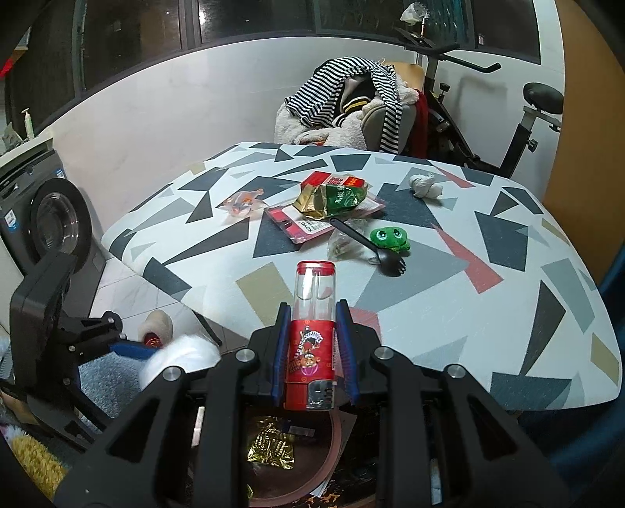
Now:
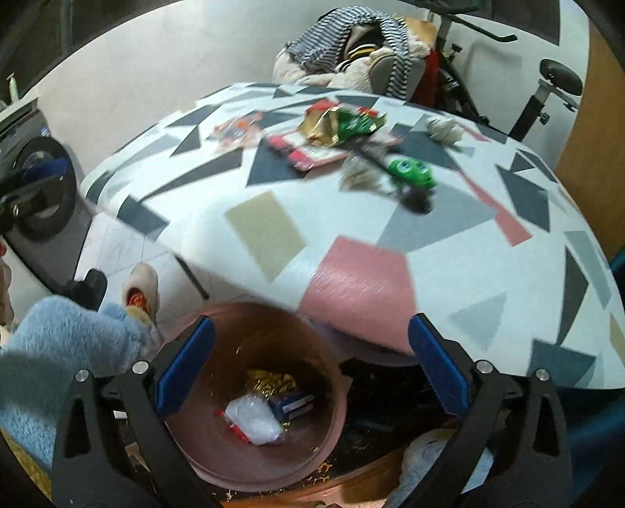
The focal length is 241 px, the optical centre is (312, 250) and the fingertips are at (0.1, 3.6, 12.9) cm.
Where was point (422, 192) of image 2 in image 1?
[396, 257]
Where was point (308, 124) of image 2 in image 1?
[302, 199]
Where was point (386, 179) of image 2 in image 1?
[366, 248]
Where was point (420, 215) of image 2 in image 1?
[395, 277]
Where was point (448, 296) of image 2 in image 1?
[411, 344]
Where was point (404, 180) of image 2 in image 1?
[381, 247]
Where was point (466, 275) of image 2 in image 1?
[431, 324]
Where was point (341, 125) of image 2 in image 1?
[330, 199]
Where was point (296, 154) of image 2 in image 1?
[293, 228]
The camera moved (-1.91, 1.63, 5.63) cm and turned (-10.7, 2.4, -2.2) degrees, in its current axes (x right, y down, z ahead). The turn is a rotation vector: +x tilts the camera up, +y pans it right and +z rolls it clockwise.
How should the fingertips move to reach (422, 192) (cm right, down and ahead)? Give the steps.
Match in image 1: (396, 257)
Lens distortion: too large to triangulate
Estimated depth ~ 20.6 cm
Right of the camera ~ 10.4 cm
Down from the camera ~ -5.5 cm
From the fingertips = (right, down, depth) - fingertips = (10.4, -5.5, 20.6) - (0.1, 3.6, 12.9) = (10.3, -9.1, 7.7) cm
Between the fingers? no
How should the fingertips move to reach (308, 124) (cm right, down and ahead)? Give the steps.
Match in image 1: (302, 199)
Lens distortion: too large to triangulate
Estimated depth ~ 25.6 cm
Right of the camera ~ -0.5 cm
Down from the camera ~ -14.8 cm
From the fingertips = (right, down, depth) - fingertips = (-0.5, -14.8, 25.6) - (0.1, 3.6, 12.9) = (-0.6, -18.4, 12.7) cm
Between the fingers? no
